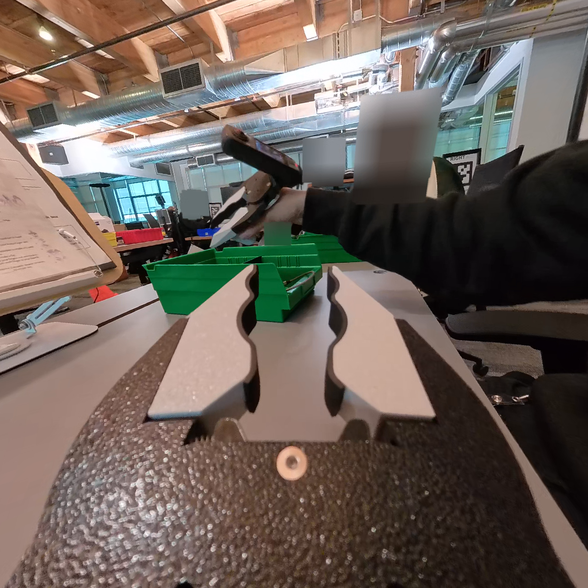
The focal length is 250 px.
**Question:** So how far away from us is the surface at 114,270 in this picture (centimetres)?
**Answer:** It's about 45.7 centimetres away.

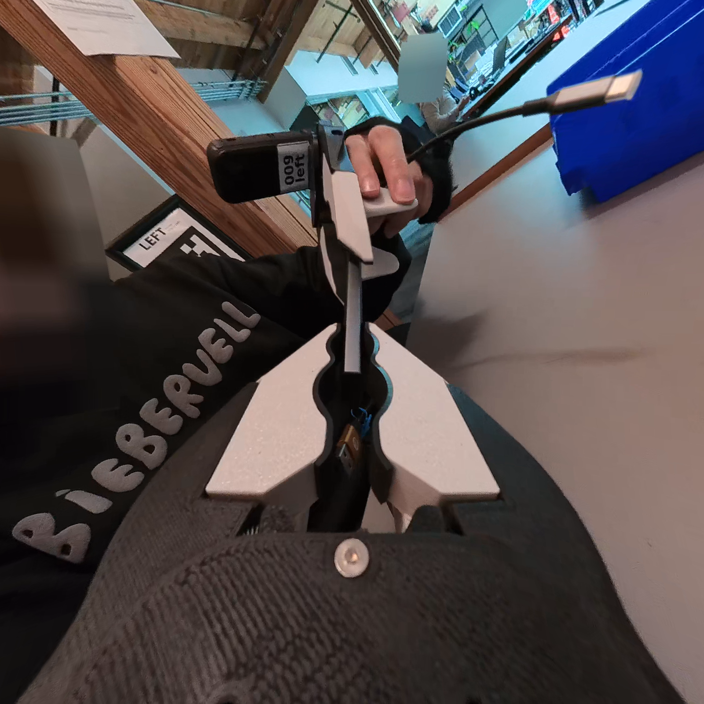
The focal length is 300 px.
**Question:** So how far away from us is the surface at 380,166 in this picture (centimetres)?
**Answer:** It's about 21.9 centimetres away.

